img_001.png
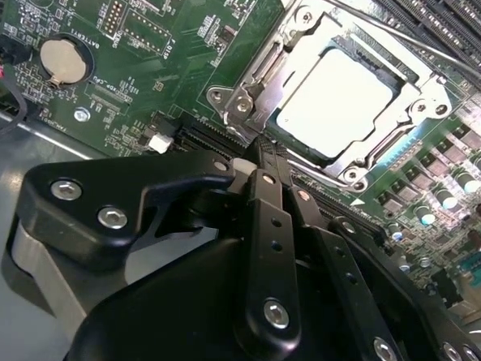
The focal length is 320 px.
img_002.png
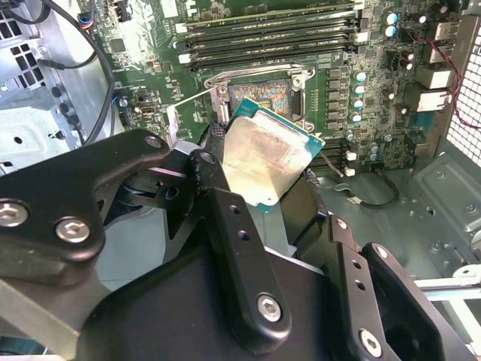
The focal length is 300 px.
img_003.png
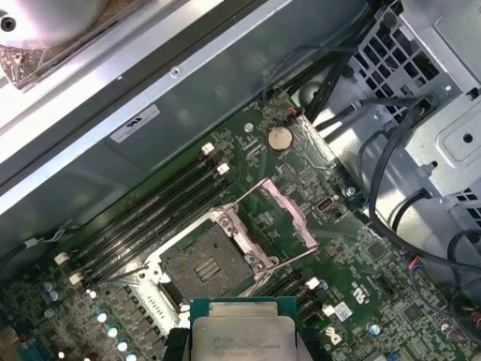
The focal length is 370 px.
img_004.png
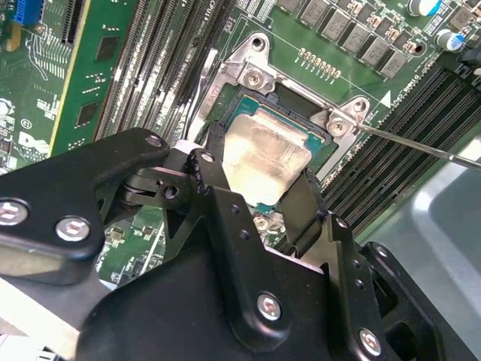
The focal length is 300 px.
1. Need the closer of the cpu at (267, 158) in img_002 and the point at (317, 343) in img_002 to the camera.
The point at (317, 343) in img_002.
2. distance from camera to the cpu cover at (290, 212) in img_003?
0.312 m.
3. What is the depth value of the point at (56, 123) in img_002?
0.220 m.
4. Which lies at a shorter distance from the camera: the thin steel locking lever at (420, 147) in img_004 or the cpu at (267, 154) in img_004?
The thin steel locking lever.
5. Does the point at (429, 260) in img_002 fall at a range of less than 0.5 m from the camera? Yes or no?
Yes.
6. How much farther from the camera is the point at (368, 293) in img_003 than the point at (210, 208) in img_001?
0.197 m.
